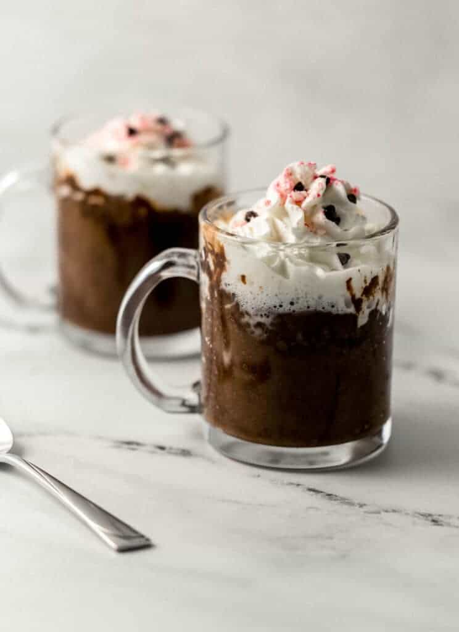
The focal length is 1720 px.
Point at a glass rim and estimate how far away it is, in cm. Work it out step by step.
Location: (295, 245)
Endpoints: (198, 218), (396, 230)
Size in pixels = √((396 - 198)² + (230 - 218)²) = 198 px
Actual size ≈ 8.0 cm
Depth = focal length · actual size / size in pixels = 1720 · 8.0 / 198 = 69.5 cm
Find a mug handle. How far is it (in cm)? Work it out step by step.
Location: (131, 330)
Endpoints: (155, 257), (155, 404)
Size in pixels = 404 - 257 = 147 px
Actual size ≈ 6.4 cm
Depth = focal length · actual size / size in pixels = 1720 · 6.4 / 147 = 74.9 cm
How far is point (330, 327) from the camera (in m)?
0.687
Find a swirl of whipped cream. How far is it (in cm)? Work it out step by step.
Location: (303, 253)
Endpoints: (223, 247), (394, 252)
Size in pixels = √((394 - 223)² + (252 - 247)²) = 171 px
Actual size ≈ 6.8 cm
Depth = focal length · actual size / size in pixels = 1720 · 6.8 / 171 = 68.4 cm
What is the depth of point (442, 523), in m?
0.677
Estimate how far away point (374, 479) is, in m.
0.709
